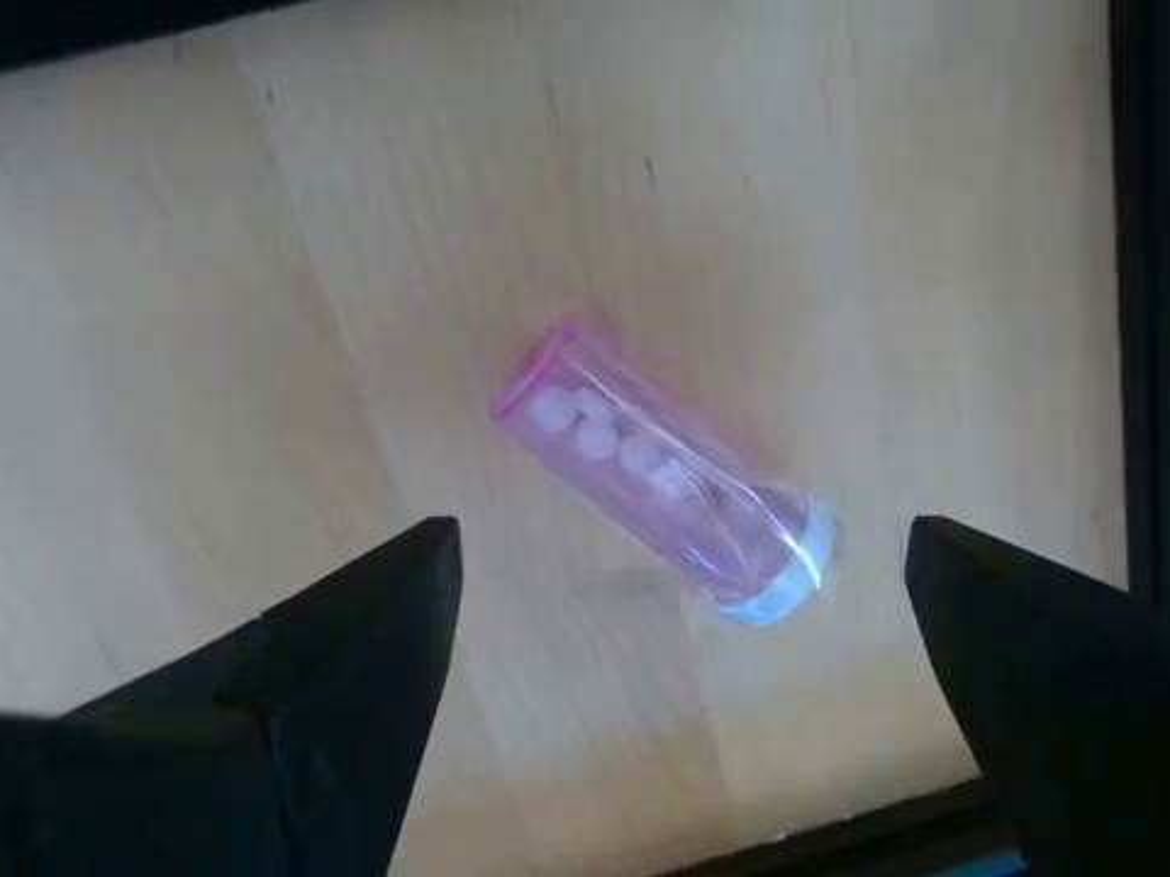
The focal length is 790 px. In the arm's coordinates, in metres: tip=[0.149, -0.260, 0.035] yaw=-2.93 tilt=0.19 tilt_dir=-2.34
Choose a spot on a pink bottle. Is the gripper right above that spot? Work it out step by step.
Pink bottle: pixel (739, 527)
Where the gripper would land: (617, 467)
Gap right in the picture ≈ 0.026 m
Gap up in the picture ≈ -0.014 m
Picture right, in the arm's axes = (cos(yaw), sin(yaw)) = (cos(-2.93), sin(-2.93)) = (-0.978, -0.210)
Picture up, in the arm's axes = (-sin(yaw), cos(yaw)) = (0.210, -0.978)
Move = gap right * picture right + gap up * picture up = 0.026 * (-0.978, -0.210) + (-0.014) * (0.210, -0.978) = (-0.028, 0.008) m
Goal = tip + move = (0.149, -0.260) + (-0.028, 0.008) = (0.121, -0.252) m
Length of the move = sqrt((-0.028)^2 + 0.008^2) = 0.029 m
Lined up (within 0.02 m)? 0.029 >= 0.02, so no
